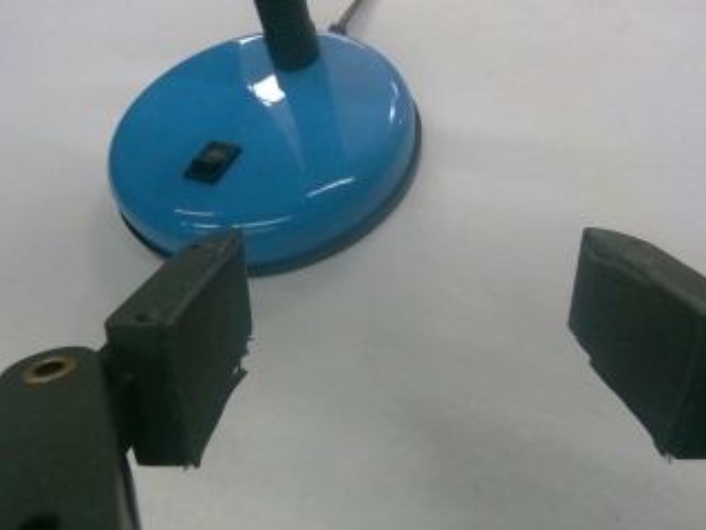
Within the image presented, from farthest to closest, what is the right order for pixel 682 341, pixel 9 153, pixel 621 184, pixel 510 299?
pixel 9 153 > pixel 621 184 > pixel 510 299 > pixel 682 341

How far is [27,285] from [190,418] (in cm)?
17.4

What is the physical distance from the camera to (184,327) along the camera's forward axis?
7.4 cm

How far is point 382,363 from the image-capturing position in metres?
0.164

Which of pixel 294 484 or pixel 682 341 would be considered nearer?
pixel 682 341

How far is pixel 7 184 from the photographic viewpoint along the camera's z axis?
0.248 meters

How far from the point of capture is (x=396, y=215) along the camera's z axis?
0.658ft

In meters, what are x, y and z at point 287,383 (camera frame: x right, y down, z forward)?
(-0.022, 0.040, 0.165)

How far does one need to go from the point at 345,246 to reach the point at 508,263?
0.064m

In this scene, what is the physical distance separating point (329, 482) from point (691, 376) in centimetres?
10.7

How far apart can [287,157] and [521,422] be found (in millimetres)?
130

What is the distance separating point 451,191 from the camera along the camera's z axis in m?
0.203

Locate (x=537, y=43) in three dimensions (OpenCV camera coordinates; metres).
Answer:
(0.101, -0.121, 0.256)

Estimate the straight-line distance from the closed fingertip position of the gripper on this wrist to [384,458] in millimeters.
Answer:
63

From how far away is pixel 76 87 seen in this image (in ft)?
0.960

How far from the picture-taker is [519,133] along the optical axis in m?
0.218

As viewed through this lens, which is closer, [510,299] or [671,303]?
[671,303]

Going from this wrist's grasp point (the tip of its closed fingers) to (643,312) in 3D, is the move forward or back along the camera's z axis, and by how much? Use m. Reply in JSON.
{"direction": "back", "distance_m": 0.033}

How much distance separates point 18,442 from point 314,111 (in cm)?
17.6

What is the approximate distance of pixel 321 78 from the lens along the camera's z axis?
22.1 cm

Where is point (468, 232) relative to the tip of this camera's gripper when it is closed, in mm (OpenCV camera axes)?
(32, -19, 78)

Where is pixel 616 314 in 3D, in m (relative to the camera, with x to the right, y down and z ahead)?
(0.048, 0.009, 0.085)

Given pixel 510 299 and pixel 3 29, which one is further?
pixel 3 29

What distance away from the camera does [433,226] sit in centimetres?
19.4

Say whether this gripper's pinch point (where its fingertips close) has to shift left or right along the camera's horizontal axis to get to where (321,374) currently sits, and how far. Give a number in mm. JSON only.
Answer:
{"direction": "left", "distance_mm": 25}

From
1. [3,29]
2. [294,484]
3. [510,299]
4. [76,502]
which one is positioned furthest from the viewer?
[3,29]

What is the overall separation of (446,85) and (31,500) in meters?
0.243
